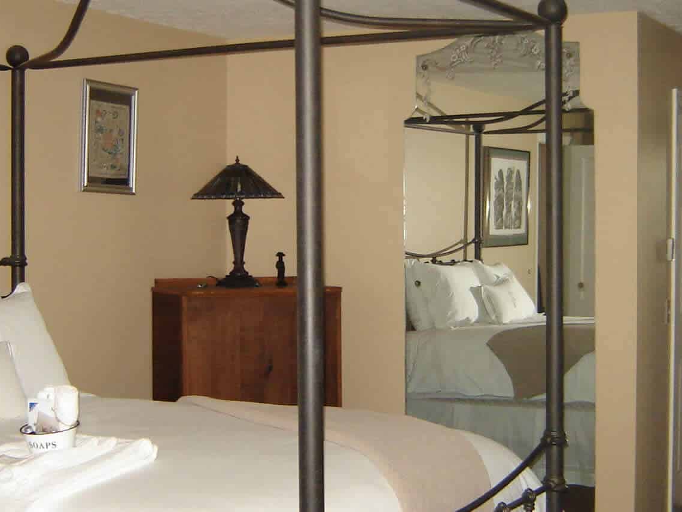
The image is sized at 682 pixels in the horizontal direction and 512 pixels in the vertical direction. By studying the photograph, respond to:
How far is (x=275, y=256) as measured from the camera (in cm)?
506

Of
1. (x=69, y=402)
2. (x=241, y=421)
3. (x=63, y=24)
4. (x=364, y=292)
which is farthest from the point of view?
(x=364, y=292)

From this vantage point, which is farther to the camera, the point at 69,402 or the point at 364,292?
the point at 364,292

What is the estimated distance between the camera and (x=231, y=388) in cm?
442

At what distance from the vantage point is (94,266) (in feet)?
14.0

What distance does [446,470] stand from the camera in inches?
107

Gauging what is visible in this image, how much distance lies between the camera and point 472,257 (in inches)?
184

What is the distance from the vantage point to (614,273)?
448 cm

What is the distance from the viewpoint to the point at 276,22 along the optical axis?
4.62 m

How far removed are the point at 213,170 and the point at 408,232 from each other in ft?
3.21

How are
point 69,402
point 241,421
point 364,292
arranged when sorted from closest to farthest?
point 69,402 < point 241,421 < point 364,292

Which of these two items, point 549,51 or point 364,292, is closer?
point 549,51

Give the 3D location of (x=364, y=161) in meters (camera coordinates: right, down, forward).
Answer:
(0.11, -0.43, 4.90)

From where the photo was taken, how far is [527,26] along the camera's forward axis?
268 cm

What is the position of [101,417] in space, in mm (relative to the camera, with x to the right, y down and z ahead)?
(-725, 488, 3180)

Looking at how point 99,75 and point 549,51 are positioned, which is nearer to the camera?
point 549,51

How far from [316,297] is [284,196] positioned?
323cm

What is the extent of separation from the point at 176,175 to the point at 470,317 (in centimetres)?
145

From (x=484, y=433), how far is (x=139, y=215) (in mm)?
1783

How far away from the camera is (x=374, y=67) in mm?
4858

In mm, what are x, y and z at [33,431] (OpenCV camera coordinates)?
(-750, 428, 2562)

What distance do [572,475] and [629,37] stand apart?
72.9 inches

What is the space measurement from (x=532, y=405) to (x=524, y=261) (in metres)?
0.62
